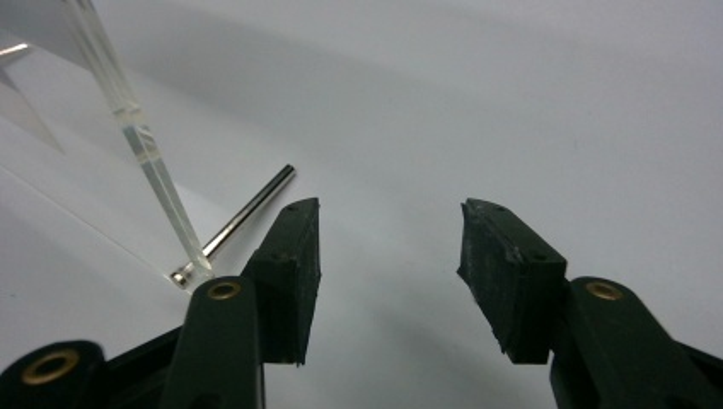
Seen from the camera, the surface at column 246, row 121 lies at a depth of 202 millimeters.
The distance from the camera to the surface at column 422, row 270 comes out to 152 millimeters.
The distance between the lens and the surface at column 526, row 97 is 198 millimeters.
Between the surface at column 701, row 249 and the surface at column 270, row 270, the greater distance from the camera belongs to the surface at column 701, row 249.
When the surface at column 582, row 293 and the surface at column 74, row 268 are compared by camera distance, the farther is the surface at column 74, row 268.
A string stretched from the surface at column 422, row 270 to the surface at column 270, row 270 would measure 92 millimeters.
